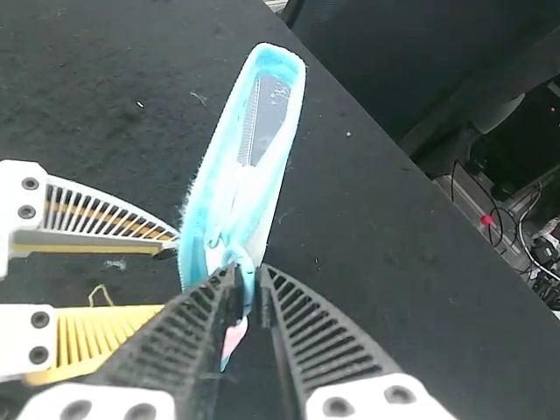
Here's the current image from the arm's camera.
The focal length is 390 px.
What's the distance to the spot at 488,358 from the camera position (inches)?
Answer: 15.2 inches
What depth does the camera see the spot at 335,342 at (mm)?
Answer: 93 millimetres
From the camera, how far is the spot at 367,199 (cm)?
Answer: 43.1 centimetres
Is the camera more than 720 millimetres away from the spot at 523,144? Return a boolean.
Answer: true
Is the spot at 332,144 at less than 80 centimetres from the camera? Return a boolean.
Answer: true
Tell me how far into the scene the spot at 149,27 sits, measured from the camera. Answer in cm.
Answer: 45.3 centimetres
